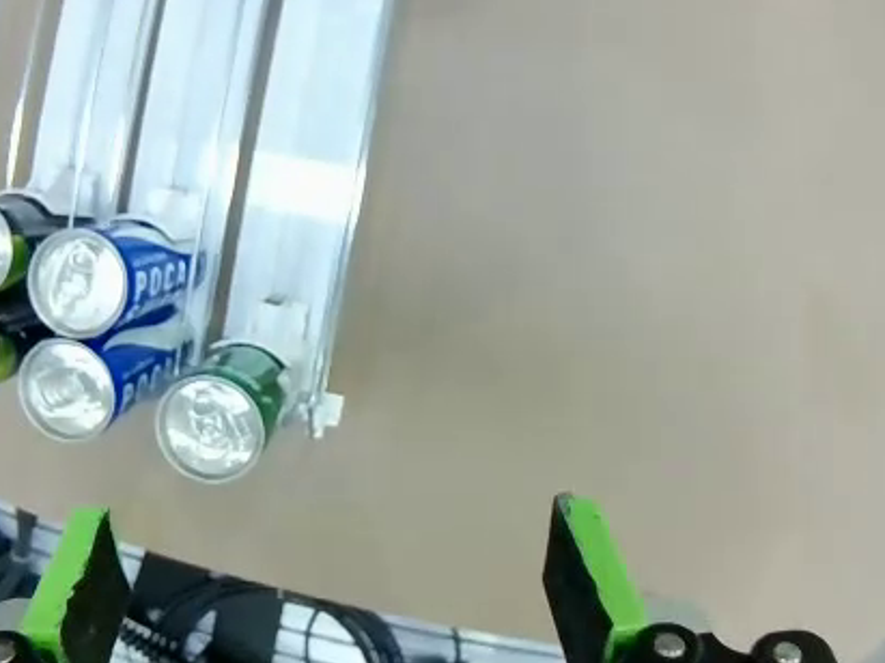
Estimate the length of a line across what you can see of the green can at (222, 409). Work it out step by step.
True size ≈ 4.9 cm
Edge pixels: (175, 381), (267, 437)
Size in the image = √((267 − 175)² + (437 − 381)²) = 108 px
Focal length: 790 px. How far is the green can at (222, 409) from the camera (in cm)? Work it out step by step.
Depth = focal length × true size ÷ size in the image = 790 × 4.9 ÷ 108 = 35.8 cm
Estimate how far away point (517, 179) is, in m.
0.465
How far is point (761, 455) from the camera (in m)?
0.466
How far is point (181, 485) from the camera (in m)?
0.510
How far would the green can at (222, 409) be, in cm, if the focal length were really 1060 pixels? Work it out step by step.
Depth = focal length × true size ÷ size in the image = 1060 × 4.9 ÷ 108 = 48.1 cm
